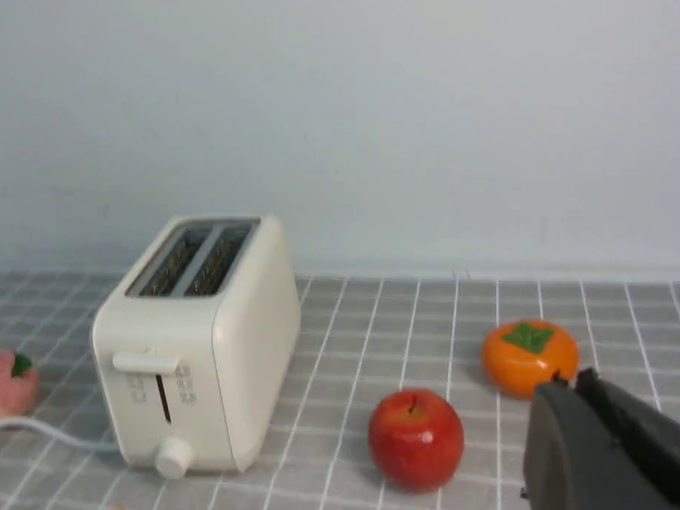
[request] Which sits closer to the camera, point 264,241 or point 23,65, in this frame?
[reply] point 264,241
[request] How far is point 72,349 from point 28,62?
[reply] approx. 357 mm
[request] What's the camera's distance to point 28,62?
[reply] approx. 808 mm
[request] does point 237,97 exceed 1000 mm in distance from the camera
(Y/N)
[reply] N
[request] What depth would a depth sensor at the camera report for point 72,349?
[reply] approx. 804 mm
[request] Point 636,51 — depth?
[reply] approx. 687 mm
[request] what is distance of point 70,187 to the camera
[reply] approx. 898 mm
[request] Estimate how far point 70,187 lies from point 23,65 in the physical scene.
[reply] approx. 166 mm
